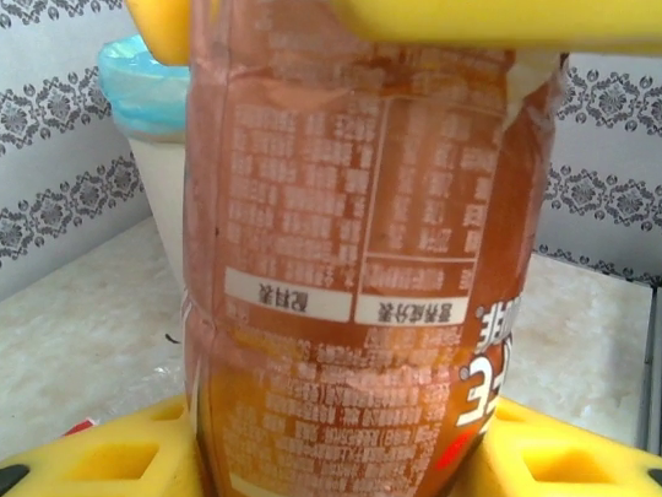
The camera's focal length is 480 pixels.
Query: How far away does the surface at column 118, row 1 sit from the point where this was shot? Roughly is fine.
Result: Roughly 26 in.
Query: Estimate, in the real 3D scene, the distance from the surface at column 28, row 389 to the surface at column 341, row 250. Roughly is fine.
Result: Roughly 22 in.
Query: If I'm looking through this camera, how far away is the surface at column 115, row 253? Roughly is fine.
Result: Roughly 27 in.
